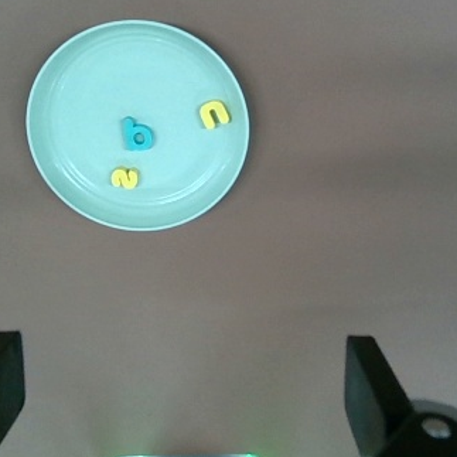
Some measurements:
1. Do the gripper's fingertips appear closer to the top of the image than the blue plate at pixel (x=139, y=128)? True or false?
false
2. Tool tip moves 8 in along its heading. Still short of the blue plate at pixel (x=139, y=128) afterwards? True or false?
true
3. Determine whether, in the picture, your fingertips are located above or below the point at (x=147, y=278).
below
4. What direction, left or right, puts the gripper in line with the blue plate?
left
